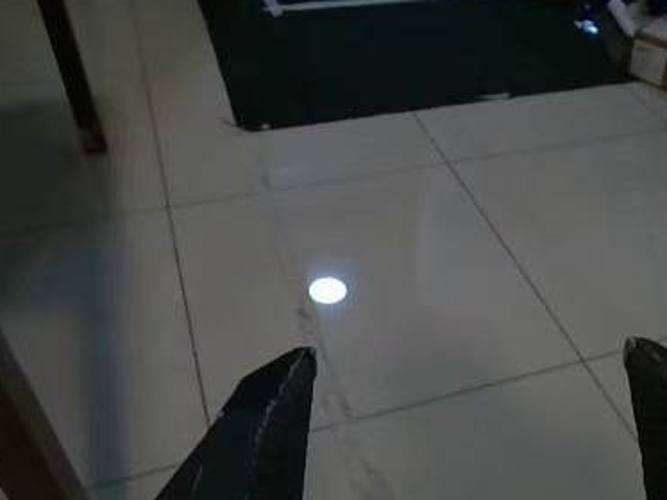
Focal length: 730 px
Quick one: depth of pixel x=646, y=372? 103 mm
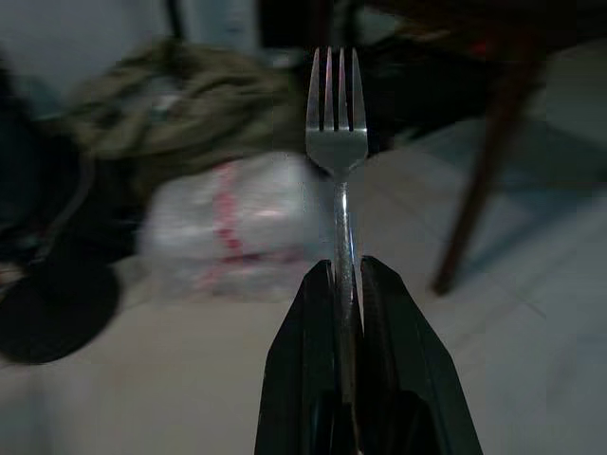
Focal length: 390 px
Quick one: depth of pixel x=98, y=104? 953 mm
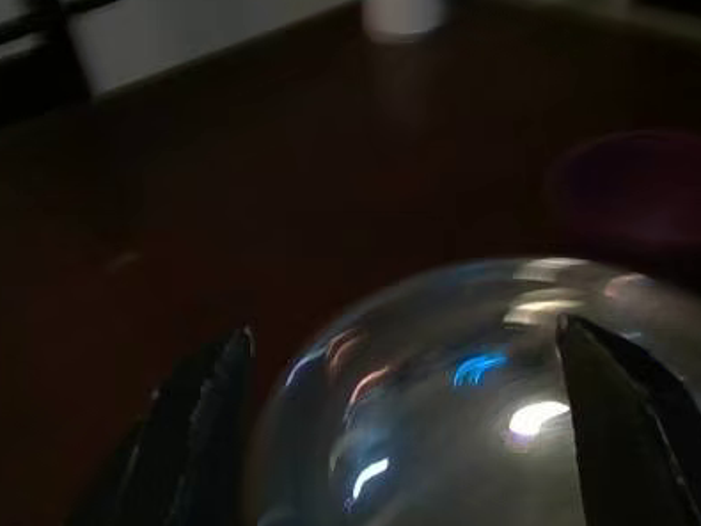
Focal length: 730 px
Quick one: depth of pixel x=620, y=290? 259 mm
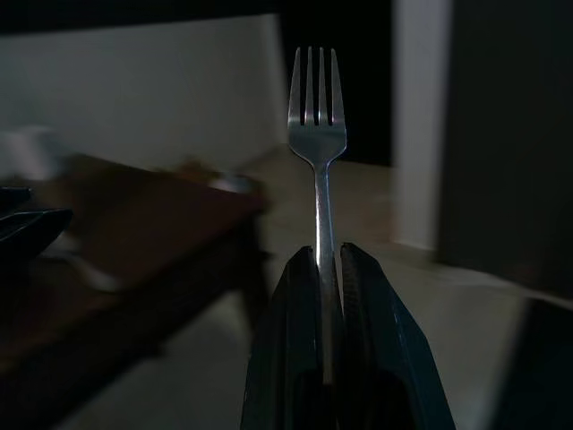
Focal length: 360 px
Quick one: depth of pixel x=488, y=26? 877 mm
